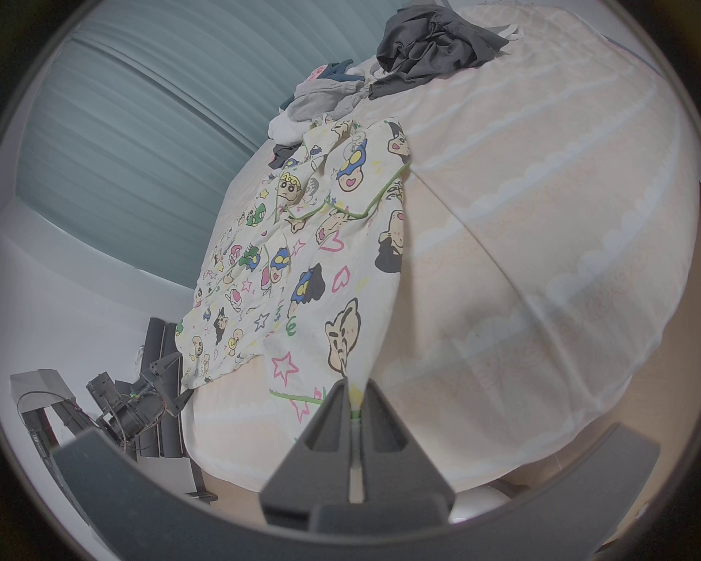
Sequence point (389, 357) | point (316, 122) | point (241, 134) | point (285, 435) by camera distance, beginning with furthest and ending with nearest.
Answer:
1. point (241, 134)
2. point (316, 122)
3. point (285, 435)
4. point (389, 357)

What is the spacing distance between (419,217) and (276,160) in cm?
44.2

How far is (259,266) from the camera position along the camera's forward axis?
26.1cm

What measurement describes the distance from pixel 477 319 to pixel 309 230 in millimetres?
188

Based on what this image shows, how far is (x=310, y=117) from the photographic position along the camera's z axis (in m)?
0.35

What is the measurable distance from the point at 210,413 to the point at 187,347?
0.649ft

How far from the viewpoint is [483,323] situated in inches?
3.68

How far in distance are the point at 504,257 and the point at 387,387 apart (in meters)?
0.11

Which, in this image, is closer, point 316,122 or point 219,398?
point 219,398

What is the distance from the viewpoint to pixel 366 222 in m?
0.17

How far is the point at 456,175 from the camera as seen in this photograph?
5.41 inches

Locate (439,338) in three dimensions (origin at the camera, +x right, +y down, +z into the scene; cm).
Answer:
(5.4, 3.5, 10.5)

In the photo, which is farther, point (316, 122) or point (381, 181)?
point (316, 122)

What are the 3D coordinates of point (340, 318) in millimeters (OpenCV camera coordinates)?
(-6, 26, 127)

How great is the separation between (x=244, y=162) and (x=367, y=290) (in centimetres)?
158.9

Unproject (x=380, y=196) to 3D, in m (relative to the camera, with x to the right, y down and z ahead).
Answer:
(0.028, -0.075, 0.160)

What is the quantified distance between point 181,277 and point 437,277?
2.38 m

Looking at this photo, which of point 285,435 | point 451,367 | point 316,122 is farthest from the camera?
point 316,122

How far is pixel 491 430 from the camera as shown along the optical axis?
71mm

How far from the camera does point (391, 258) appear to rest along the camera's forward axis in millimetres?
113

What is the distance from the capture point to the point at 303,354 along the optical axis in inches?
5.33

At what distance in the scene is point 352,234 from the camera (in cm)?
16.9

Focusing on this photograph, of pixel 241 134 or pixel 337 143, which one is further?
pixel 241 134
